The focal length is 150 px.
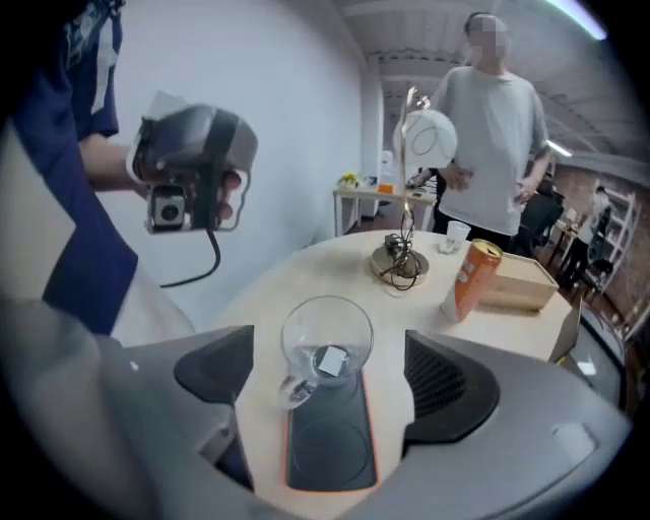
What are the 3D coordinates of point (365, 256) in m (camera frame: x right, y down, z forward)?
(0.116, -0.002, 0.452)

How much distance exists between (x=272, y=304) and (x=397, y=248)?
1.132 feet

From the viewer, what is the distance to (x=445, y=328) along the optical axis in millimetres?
224

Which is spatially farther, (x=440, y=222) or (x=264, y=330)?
(x=440, y=222)

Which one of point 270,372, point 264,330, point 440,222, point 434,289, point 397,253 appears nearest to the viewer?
point 270,372

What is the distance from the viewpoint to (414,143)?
0.226 metres

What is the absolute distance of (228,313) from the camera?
284mm

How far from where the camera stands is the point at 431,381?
5.2cm

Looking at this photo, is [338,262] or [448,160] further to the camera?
[338,262]

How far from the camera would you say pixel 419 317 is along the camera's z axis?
255mm

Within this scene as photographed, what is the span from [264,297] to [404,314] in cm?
29.7

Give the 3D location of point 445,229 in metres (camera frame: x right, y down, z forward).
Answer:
(0.647, -0.153, 0.706)

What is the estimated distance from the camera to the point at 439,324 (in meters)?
0.235

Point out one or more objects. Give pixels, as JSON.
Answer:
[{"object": "person", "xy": [481, 143]}, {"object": "clear glass cup", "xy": [326, 341]}]

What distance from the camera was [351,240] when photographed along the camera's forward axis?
549 millimetres

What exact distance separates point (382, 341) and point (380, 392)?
8.1 cm

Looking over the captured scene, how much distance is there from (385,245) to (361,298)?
0.215 m

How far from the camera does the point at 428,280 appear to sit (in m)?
0.340
